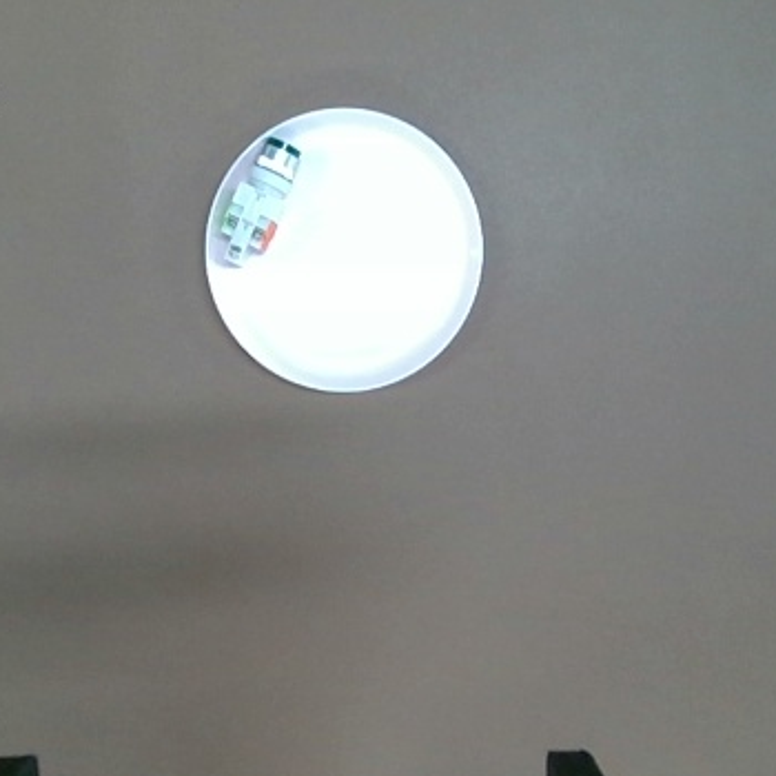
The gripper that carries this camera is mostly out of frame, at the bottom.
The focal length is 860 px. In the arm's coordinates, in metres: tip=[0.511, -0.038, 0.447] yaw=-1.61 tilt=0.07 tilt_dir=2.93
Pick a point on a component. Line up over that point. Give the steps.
Component: pixel (256, 205)
Spot straight below the gripper: (336, 424)
Error right in the image ≈ -0.048 m
Error up in the image ≈ 0.146 m
Image right, in the arm's axes = (cos(yaw), sin(yaw)) = (cos(-1.61), sin(-1.61)) = (-0.039, -0.999)
Image up, in the arm's axes = (-sin(yaw), cos(yaw)) = (0.999, -0.039)
Move = error right * image right + error up * image up = -0.048 * (-0.039, -0.999) + 0.146 * (0.999, -0.039) = (0.148, 0.042) m
New position = tip + move = (0.511, -0.038) + (0.148, 0.042) = (0.659, 0.004) m
Length of the move = sqrt(0.148^2 + 0.042^2) = 0.154 m
Lined up before moving (within 0.02 m)? 0.154 >= 0.02, so no
